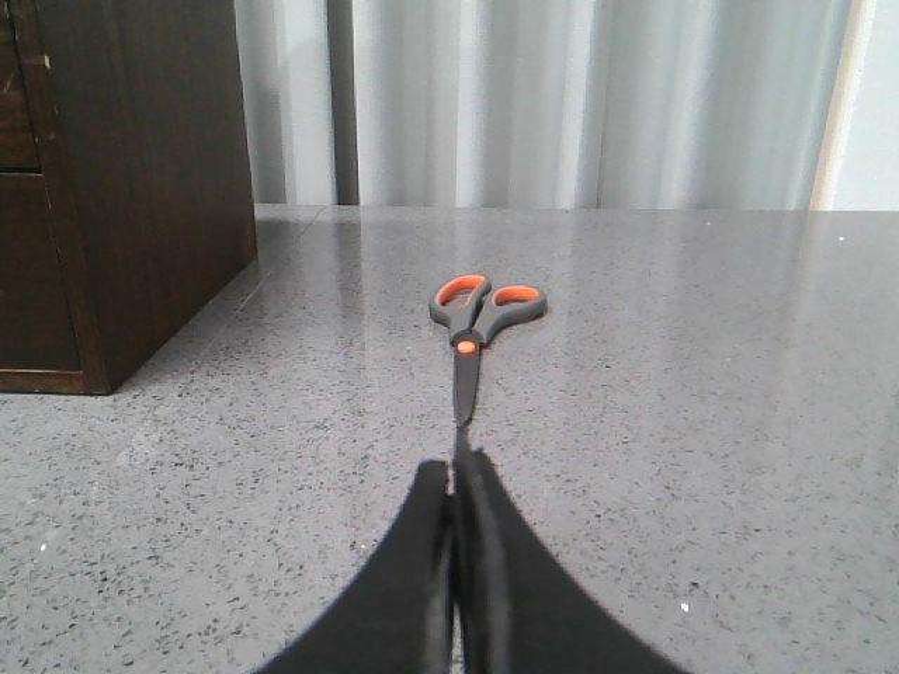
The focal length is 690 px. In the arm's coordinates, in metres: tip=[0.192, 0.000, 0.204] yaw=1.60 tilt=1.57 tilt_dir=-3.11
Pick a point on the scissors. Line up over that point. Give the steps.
Scissors: at (475, 316)
Where the gripper would land: below the picture
Gap right in the picture ≈ 0.010 m
Gap up in the picture ≈ 0.327 m
Picture right, in the arm's axes = (cos(yaw), sin(yaw)) = (cos(1.60), sin(1.60)) = (-0.029, 1.000)
Picture up, in the arm's axes = (-sin(yaw), cos(yaw)) = (-1.000, -0.029)
Move = gap right × picture right + gap up × picture up = 0.010 × (-0.029, 1.000) + 0.327 × (-1.000, -0.029) = (-0.327, 0.001) m
New position = tip + move = (0.192, 0.000) + (-0.327, 0.001) = (-0.135, 0.001) m
Length of the move = √((-0.327)² + 0.001²) = 0.327 m
Lined up before moving (within 0.02 m)? 0.327 ≥ 0.02, so no
